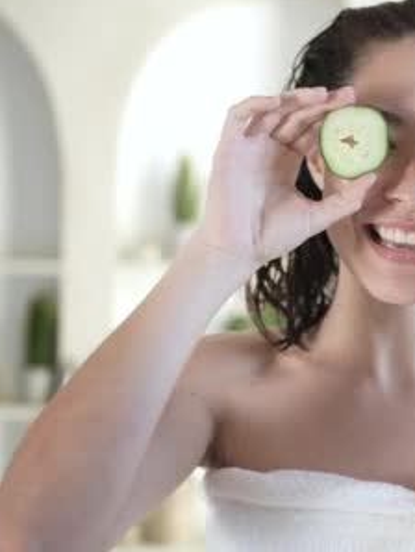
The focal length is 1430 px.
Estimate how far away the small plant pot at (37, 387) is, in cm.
567.6
